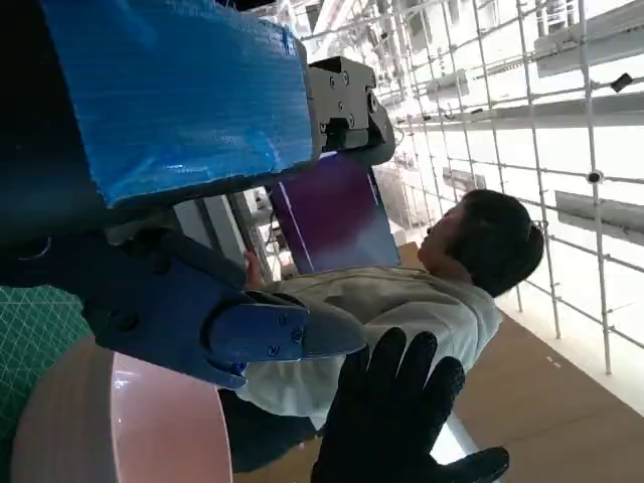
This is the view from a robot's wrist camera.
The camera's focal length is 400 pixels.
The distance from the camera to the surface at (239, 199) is 1.2 metres.
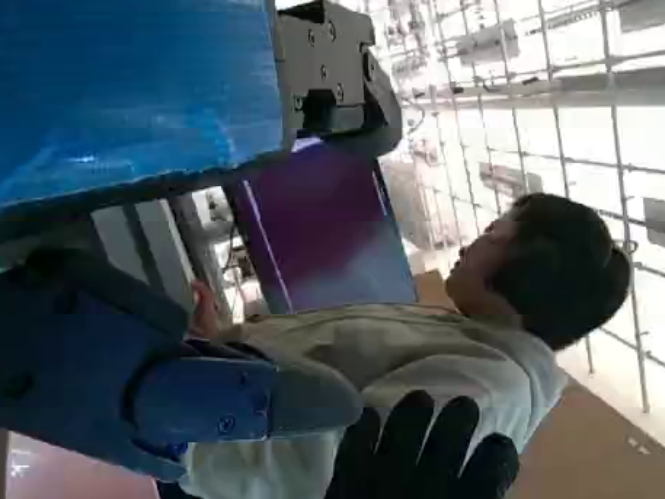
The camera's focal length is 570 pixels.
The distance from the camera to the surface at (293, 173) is 1.3 metres.
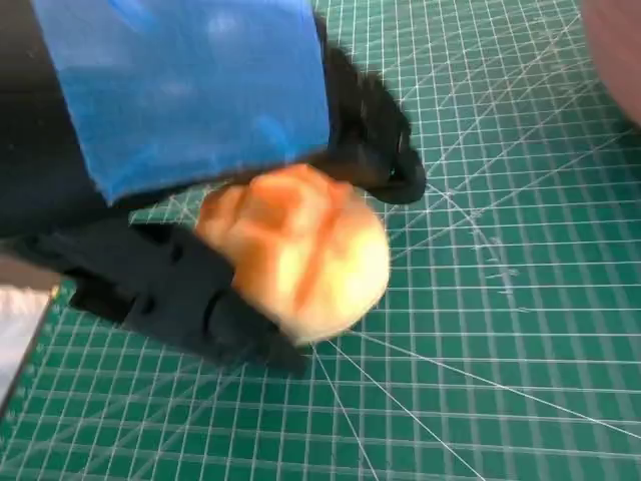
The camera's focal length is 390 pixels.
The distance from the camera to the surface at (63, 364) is 0.2 metres.
